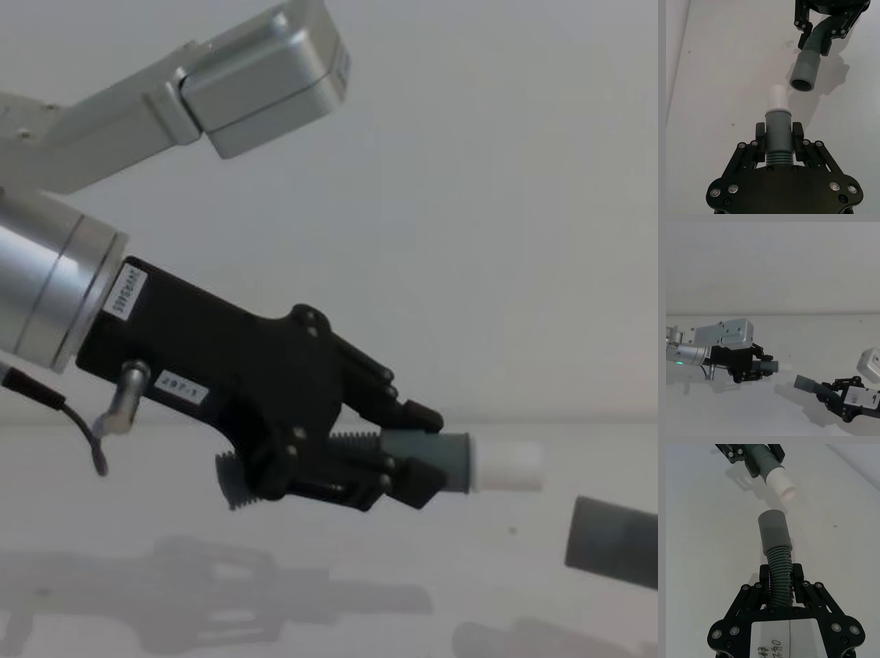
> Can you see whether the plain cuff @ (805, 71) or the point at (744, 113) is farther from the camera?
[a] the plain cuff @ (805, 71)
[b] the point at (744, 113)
[b]
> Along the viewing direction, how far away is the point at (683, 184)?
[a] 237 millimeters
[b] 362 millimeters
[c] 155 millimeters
[a]
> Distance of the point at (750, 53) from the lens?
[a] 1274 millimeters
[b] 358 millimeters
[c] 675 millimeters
[b]
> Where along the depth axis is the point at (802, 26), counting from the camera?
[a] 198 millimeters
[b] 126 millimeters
[a]
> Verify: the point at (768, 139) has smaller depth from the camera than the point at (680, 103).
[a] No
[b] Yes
[b]
